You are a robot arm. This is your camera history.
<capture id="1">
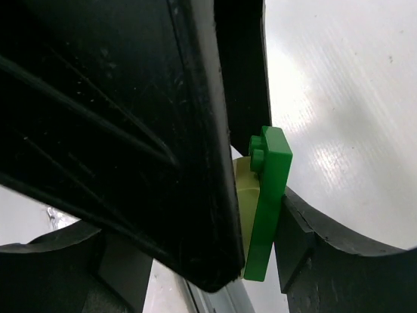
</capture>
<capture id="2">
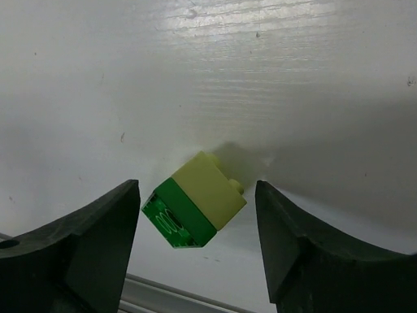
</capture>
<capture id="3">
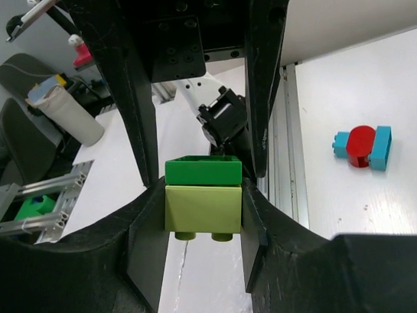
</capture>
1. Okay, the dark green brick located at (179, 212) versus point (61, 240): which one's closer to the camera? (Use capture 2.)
Point (61, 240) sits closer.
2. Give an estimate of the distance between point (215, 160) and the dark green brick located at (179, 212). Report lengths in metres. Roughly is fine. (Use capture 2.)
0.04 m
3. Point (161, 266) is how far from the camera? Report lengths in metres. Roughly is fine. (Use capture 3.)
Approximately 0.12 m.
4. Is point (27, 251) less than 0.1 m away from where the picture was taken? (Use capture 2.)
Yep.
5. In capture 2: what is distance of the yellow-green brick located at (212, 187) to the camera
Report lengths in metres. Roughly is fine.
Depth: 0.14 m.
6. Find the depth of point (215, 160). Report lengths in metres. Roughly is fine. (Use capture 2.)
That's 0.16 m.
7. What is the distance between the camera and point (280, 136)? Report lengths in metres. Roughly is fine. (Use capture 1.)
Maybe 0.12 m.
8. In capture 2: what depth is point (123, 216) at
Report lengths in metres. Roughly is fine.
Its depth is about 0.12 m.
